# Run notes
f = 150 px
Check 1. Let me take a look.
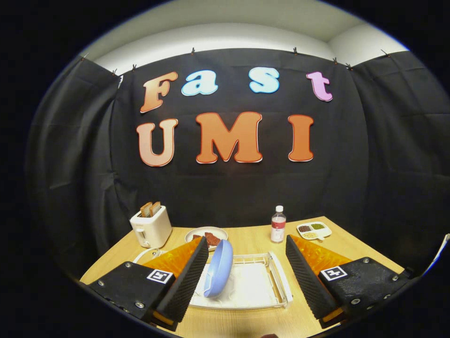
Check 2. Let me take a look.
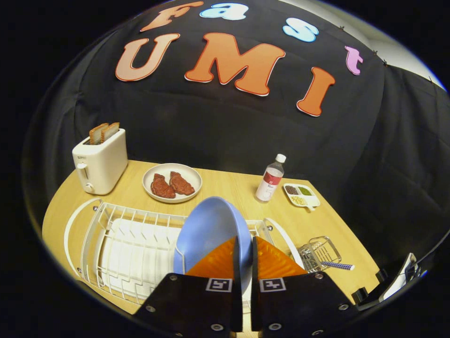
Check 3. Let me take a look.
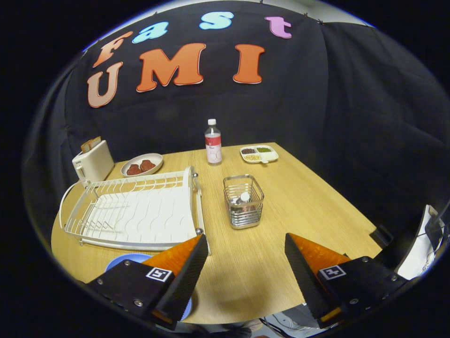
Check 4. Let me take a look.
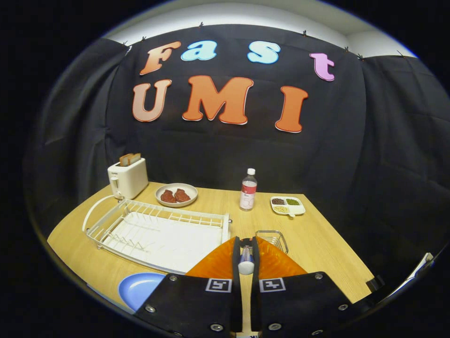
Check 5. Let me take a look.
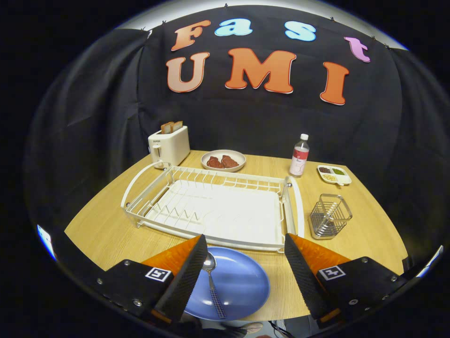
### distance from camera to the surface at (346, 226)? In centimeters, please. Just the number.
29.3

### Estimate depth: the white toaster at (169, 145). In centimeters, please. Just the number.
55.5

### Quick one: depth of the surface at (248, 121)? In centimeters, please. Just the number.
75.0

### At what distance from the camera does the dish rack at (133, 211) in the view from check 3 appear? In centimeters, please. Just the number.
34.8

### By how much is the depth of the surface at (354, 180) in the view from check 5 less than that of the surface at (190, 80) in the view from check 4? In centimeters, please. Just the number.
18.3

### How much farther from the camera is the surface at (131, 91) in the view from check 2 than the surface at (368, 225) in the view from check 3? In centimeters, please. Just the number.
23.8

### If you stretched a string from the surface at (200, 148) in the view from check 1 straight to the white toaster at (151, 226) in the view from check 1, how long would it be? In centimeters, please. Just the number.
49.0

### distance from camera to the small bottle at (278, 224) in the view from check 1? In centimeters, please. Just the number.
51.3

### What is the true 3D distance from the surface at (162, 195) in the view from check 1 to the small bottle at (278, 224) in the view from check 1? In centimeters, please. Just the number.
65.1

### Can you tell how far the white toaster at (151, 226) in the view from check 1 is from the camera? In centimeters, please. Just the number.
49.4

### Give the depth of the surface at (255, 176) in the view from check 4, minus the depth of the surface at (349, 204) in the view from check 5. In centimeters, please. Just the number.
43.9

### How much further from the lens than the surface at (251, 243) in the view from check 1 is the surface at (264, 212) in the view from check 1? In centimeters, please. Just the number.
23.0

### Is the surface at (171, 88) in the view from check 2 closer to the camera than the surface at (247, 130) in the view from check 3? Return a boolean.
true

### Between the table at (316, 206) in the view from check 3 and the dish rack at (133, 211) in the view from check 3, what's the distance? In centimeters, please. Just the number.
48.6

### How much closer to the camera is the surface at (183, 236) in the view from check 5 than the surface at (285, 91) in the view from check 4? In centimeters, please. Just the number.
36.3

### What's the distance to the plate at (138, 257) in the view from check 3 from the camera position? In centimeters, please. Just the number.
21.6

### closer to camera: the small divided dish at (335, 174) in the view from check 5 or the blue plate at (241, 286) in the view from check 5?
blue plate

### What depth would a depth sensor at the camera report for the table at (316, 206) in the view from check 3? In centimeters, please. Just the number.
33.7

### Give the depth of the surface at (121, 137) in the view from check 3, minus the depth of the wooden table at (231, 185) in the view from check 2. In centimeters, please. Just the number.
14.3

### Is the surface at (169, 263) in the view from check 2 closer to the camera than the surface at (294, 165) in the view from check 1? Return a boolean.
true

